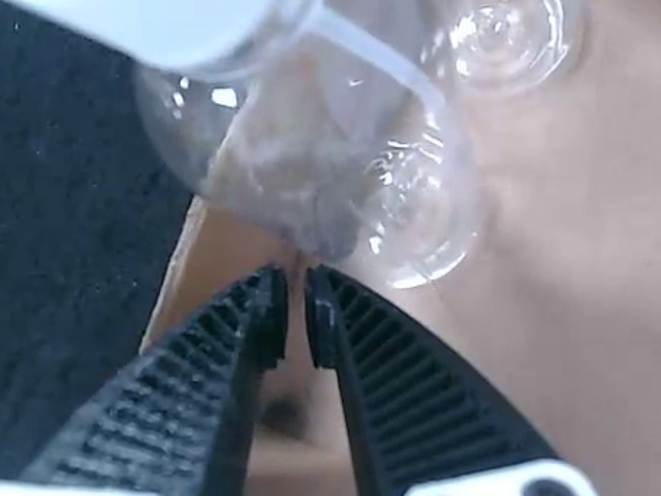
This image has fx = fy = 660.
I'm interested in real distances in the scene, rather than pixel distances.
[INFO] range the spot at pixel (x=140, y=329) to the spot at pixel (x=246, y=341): 3.1 inches
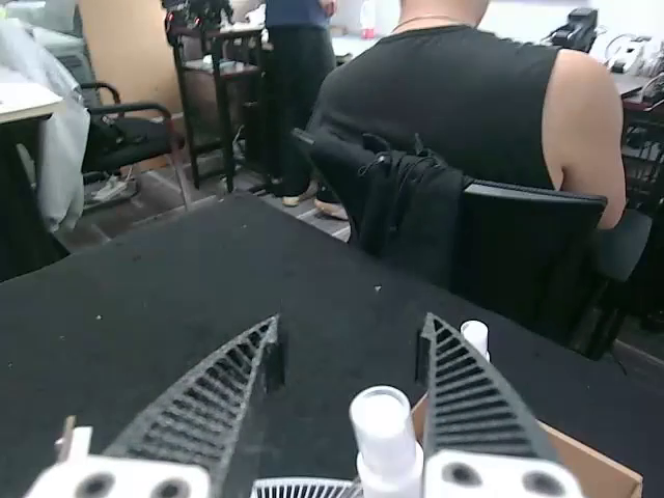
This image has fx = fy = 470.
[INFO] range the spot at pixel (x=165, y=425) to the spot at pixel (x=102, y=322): 18.5 inches
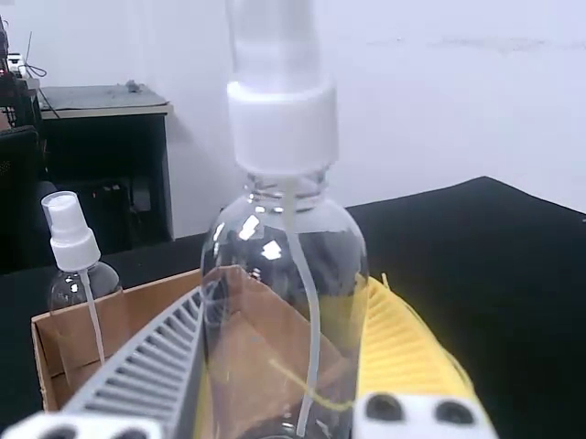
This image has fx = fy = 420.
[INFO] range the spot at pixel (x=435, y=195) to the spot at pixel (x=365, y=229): 7.7 inches
